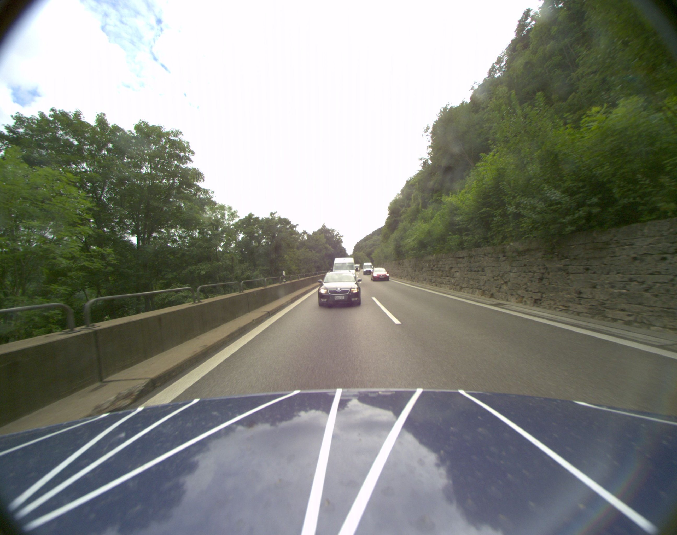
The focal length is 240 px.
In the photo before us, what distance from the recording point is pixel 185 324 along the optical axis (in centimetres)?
495

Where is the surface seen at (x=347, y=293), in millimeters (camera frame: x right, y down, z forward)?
(324, 1020, 10293)

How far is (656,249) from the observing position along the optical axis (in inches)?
191

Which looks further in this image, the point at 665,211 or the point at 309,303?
the point at 309,303

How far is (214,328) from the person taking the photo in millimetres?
5996

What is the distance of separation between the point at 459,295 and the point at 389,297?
3.56m

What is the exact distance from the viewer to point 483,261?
11.0 meters

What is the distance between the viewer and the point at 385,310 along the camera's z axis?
9.13 meters

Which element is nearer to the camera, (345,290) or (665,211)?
(665,211)

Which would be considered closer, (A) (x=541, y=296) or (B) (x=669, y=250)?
(B) (x=669, y=250)

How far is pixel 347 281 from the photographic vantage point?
11.4 meters

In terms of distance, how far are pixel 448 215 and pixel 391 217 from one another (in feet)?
213

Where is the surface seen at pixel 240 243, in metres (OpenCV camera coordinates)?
(-10.83, -2.88, 25.87)

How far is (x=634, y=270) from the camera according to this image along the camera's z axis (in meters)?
5.14

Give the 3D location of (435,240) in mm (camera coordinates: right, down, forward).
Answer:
(7210, -2222, 17883)

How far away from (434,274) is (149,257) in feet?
62.0

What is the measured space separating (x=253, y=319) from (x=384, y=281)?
19.2 metres

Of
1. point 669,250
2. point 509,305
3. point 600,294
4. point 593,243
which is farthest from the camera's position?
point 509,305

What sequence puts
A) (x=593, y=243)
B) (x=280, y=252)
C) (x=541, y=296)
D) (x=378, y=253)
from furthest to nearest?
1. (x=378, y=253)
2. (x=280, y=252)
3. (x=541, y=296)
4. (x=593, y=243)

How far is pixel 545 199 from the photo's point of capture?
7243 mm

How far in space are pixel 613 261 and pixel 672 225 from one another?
1102mm

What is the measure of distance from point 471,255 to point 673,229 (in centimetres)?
766

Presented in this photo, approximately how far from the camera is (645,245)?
506 centimetres
